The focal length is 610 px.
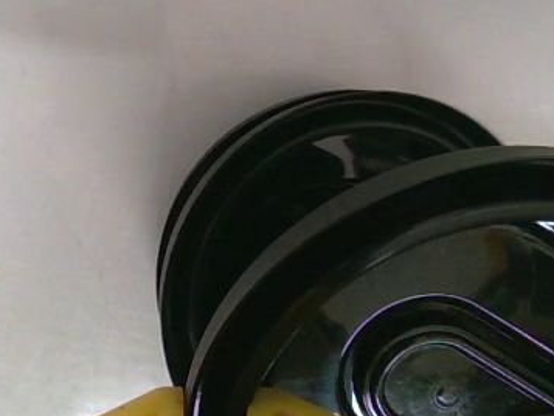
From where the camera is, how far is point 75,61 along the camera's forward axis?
0.141 m

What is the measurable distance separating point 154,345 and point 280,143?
7.5 cm

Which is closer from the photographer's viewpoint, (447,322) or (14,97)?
(447,322)

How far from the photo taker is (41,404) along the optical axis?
0.529 feet

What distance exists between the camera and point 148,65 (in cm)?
14.6

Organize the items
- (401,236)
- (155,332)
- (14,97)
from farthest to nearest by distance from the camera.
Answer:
(155,332) → (14,97) → (401,236)

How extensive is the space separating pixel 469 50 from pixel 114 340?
123 millimetres

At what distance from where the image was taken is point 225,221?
12.0 cm

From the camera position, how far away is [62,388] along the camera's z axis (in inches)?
6.36

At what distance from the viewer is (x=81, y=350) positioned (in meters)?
0.160

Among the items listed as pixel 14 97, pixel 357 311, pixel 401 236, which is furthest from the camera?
pixel 14 97

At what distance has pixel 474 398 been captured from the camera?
4.26 inches

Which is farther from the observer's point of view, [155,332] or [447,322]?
[155,332]

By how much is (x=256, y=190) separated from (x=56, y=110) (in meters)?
0.057

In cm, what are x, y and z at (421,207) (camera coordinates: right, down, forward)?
(1.8, 0.0, 7.8)

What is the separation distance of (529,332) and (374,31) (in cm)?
8.5

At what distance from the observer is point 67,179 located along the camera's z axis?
14.7 cm

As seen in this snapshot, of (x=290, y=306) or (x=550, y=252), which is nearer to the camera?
(x=290, y=306)

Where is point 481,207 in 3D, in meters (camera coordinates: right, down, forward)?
(0.025, 0.000, 0.078)

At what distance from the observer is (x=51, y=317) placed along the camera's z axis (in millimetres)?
156

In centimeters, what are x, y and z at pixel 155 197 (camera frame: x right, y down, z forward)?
(-3.1, -0.3, 15.5)
